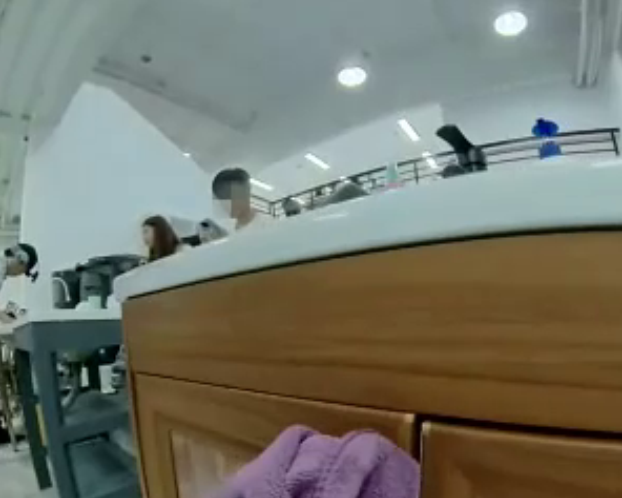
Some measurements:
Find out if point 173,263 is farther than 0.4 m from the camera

Nope.

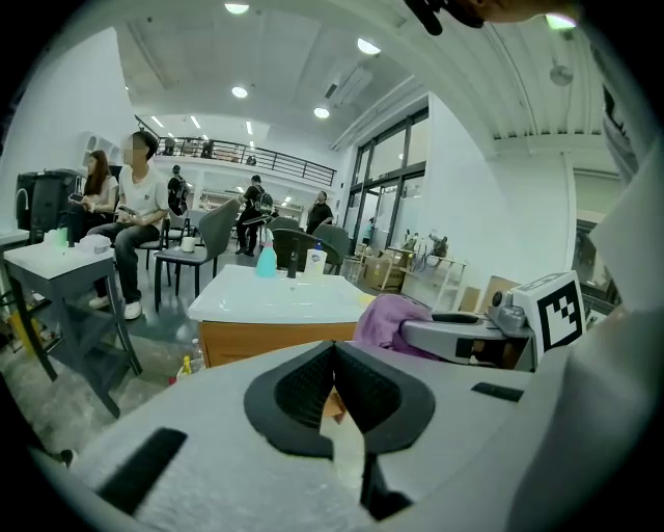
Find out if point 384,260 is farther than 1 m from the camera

Yep.

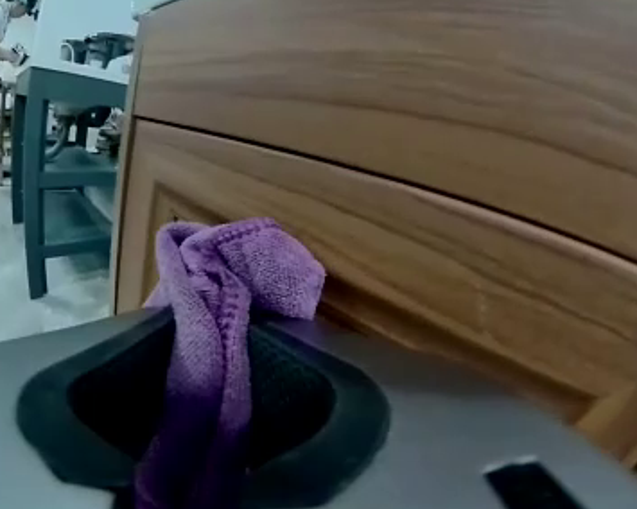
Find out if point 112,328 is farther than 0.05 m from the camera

Yep.

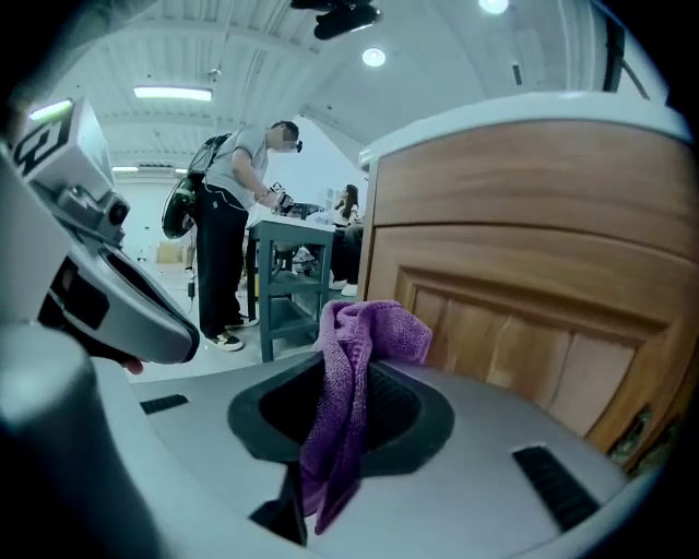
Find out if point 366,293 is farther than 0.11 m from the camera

Yep.

